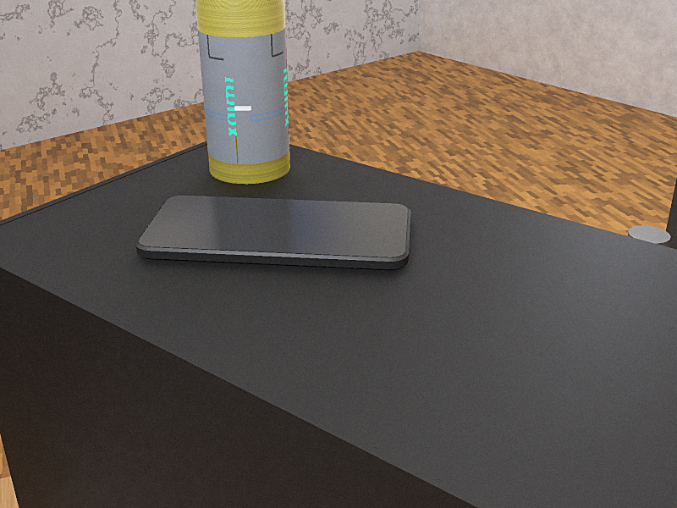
Tell me how far into the scene the spot at pixel (112, 316) sits, measured from the camera. -> 0.420m
Which one's further back, the spot at pixel (226, 59) or the spot at pixel (624, 282)? -> the spot at pixel (226, 59)
The phone @ (278, 233) closer than 1m to the lens? -> yes
Is it the case that the spot at pixel (61, 465) is closer to the camera than the spot at pixel (1, 453)? -> yes
Can you see whether the spot at pixel (257, 212) or the spot at pixel (402, 288) is farther from the camera? -> the spot at pixel (257, 212)
